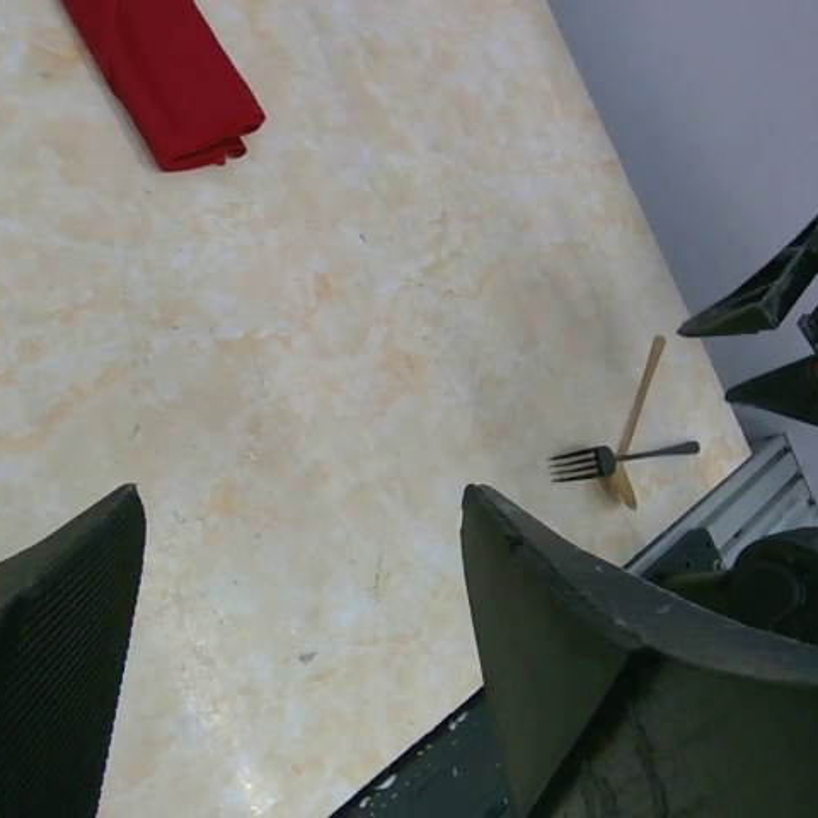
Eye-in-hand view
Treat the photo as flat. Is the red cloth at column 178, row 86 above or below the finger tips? above
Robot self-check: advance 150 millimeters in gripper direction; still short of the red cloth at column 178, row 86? yes
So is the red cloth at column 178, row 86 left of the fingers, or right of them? left
